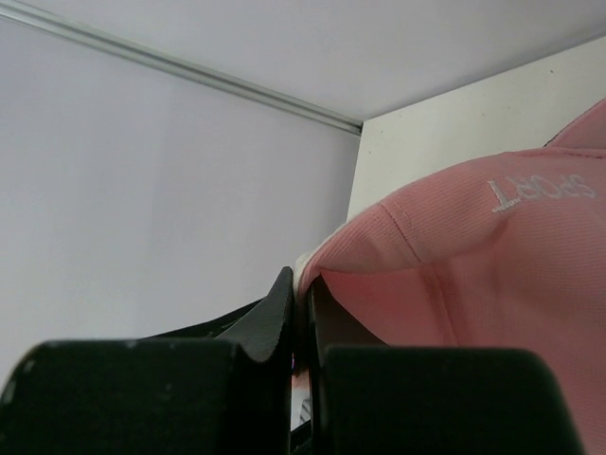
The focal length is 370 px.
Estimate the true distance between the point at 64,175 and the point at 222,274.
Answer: 37.4 cm
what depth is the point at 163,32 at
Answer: 66.7 cm
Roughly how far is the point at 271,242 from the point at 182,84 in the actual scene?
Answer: 40.6 cm
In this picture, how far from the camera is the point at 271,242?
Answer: 90.5 cm
